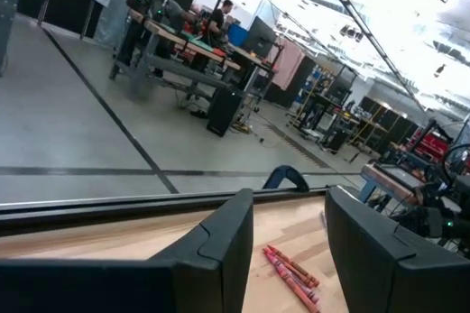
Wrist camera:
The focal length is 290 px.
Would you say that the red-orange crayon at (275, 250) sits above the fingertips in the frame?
No.
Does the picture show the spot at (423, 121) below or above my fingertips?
Above.
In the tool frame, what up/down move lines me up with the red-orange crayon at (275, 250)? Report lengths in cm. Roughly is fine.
Down by 24 centimeters.
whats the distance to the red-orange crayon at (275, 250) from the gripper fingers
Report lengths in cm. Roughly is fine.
Approximately 36 centimeters.
